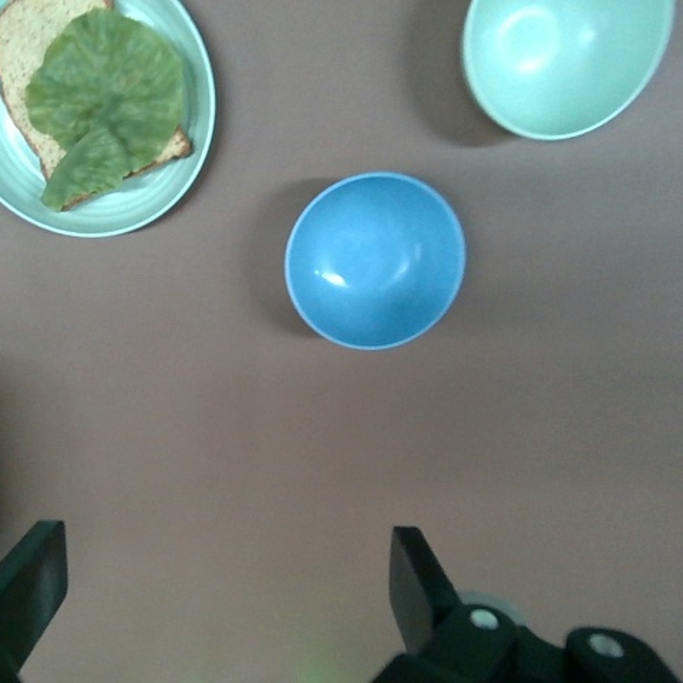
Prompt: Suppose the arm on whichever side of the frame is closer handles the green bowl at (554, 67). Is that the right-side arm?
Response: Yes

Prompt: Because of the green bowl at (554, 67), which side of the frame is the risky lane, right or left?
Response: Right

